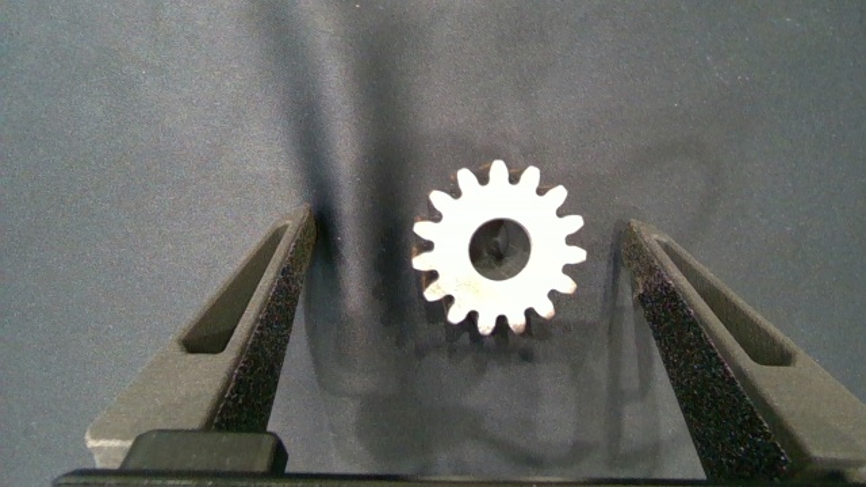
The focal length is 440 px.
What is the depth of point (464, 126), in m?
0.119
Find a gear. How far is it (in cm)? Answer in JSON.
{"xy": [506, 202], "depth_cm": 9.9}
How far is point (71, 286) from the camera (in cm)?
12.1
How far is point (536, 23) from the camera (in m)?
0.115
